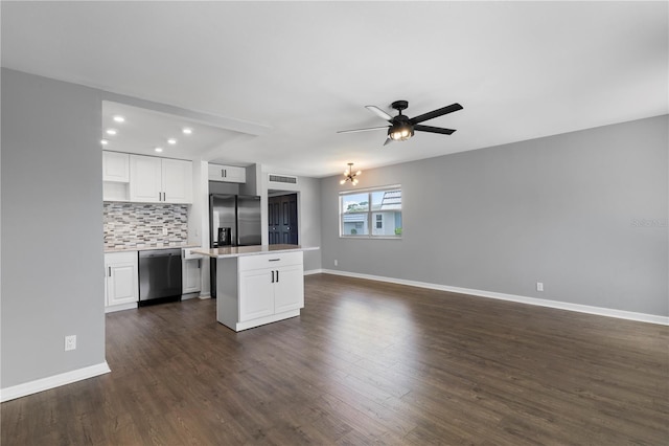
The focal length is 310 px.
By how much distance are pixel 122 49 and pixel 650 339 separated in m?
5.50

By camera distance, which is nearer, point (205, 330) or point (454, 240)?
point (205, 330)

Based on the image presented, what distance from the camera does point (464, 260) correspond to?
5445mm

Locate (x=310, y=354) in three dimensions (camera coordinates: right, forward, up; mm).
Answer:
(-229, 2992, -1276)

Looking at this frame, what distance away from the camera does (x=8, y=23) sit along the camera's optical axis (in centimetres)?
186

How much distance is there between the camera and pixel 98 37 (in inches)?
79.0

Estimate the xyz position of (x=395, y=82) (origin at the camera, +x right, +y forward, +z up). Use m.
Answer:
(0.54, 2.72, 1.24)

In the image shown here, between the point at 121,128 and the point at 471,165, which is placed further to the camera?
the point at 471,165

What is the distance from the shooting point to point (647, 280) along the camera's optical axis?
3783 millimetres

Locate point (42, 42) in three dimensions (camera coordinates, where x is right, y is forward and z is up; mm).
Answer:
(-1944, 2047, 1200)

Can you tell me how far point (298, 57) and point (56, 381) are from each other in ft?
10.5

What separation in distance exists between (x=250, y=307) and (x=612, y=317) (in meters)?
4.60

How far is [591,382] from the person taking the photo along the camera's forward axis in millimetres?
2398

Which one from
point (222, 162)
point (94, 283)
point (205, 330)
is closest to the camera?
point (94, 283)

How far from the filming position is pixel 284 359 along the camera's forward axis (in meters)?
2.88

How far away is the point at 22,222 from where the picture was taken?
93.9 inches

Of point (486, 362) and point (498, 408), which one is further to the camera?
point (486, 362)

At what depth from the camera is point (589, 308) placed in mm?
4191

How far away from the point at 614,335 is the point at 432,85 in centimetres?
335

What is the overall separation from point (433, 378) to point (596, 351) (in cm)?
180

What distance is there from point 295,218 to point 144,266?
148 inches

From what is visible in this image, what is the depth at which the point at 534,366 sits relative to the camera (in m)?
2.67

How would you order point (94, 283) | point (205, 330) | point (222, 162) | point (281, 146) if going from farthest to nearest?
1. point (222, 162)
2. point (281, 146)
3. point (205, 330)
4. point (94, 283)
